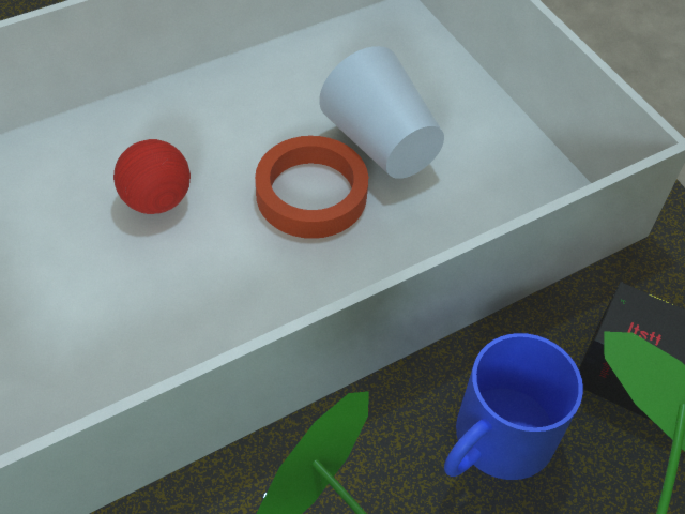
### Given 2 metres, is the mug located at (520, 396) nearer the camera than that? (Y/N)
Y

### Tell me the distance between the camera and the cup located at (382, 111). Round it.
approx. 0.82 metres

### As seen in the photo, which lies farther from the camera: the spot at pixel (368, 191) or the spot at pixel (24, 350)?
the spot at pixel (368, 191)

